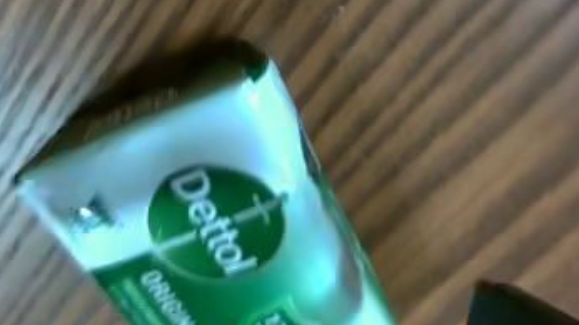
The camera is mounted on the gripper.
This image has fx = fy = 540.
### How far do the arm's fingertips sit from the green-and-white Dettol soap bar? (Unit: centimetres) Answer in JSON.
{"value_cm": 2.3}

